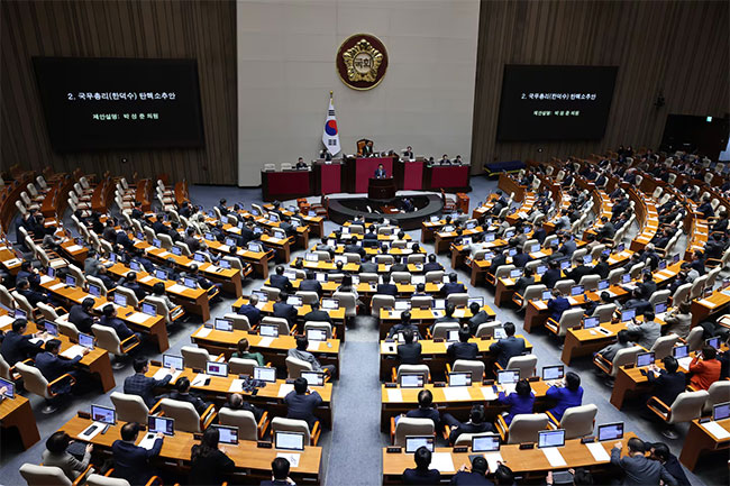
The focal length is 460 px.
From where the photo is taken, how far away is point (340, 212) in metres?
17.1

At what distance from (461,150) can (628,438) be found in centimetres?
1836

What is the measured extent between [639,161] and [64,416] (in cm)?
2532

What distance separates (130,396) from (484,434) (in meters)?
4.51

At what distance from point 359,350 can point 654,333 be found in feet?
17.0

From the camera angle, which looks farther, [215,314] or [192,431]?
[215,314]

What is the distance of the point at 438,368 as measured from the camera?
7.86 metres

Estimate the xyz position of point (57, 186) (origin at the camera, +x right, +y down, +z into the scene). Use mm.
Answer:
(-11228, -2053, 16641)

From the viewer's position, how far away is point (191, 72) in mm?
19062

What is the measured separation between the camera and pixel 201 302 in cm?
977

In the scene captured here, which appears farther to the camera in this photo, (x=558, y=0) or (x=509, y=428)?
(x=558, y=0)

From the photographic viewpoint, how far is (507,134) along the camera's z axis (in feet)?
75.4

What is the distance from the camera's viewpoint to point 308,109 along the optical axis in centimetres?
2047

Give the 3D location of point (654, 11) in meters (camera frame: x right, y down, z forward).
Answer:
(14.54, -11.63, 22.89)

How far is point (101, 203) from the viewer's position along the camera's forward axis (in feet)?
51.7

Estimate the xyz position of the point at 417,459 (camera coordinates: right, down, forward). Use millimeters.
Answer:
(556, 2306, 4844)

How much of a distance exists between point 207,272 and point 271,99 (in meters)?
11.5

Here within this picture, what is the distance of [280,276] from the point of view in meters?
10.1

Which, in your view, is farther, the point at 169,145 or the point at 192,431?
the point at 169,145

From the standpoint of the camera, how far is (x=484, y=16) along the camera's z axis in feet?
69.0

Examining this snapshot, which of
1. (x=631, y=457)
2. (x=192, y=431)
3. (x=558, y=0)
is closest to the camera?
(x=631, y=457)

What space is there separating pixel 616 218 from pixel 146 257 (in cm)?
1438

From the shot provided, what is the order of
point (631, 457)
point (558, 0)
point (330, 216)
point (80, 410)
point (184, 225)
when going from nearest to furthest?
point (631, 457), point (80, 410), point (184, 225), point (330, 216), point (558, 0)
